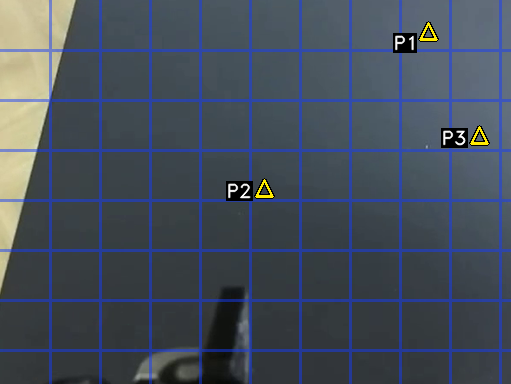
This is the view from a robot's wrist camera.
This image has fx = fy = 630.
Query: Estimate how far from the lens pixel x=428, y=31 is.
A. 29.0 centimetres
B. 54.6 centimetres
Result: B. 54.6 centimetres
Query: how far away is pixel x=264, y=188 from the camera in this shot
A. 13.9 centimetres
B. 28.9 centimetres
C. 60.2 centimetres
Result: C. 60.2 centimetres
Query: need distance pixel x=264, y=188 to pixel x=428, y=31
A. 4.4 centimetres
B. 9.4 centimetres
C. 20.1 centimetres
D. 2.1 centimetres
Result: C. 20.1 centimetres
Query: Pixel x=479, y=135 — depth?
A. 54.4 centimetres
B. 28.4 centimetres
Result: A. 54.4 centimetres
